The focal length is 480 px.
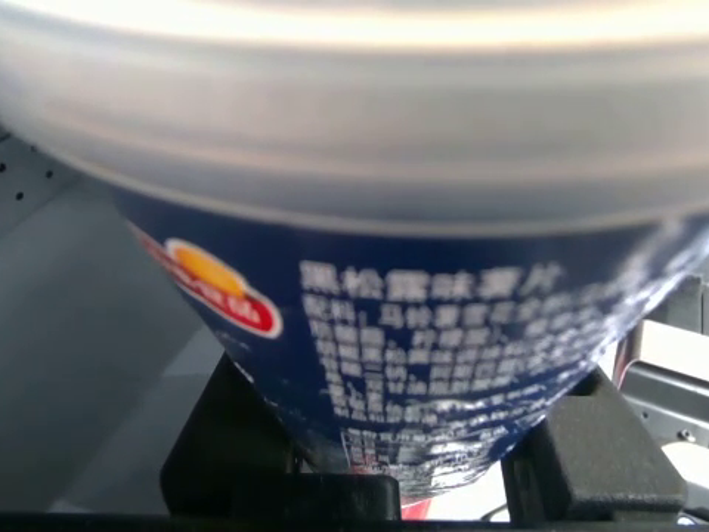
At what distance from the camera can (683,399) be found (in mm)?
416

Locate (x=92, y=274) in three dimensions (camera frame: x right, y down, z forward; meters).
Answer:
(-0.165, 0.005, 0.304)

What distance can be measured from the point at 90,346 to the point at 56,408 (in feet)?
0.123

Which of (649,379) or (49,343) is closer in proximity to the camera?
(49,343)

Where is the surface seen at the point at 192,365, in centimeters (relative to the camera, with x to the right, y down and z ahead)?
(-9.1, 5.6, 27.3)

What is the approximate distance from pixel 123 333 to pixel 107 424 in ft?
0.180

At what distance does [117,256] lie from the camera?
1.031ft

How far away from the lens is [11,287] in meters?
0.291

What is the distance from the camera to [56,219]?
329mm

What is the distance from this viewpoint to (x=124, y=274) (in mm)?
306

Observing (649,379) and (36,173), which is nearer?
(36,173)

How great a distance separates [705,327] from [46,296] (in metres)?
0.544

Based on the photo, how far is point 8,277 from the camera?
0.296 metres

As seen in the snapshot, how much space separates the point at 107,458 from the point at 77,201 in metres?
0.191

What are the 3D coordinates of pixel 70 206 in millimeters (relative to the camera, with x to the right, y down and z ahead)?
(-199, -42, 337)

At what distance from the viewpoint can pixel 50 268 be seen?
30.3cm

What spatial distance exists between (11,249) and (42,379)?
0.105 meters

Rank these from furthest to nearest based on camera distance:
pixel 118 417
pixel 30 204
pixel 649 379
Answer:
pixel 649 379, pixel 30 204, pixel 118 417

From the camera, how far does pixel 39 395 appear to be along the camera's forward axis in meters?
0.250

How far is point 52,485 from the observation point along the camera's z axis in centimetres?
22.5

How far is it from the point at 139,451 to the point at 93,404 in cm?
3.7

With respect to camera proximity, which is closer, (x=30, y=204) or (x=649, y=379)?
(x=30, y=204)

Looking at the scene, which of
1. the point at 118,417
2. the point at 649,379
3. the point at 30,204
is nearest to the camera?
the point at 118,417
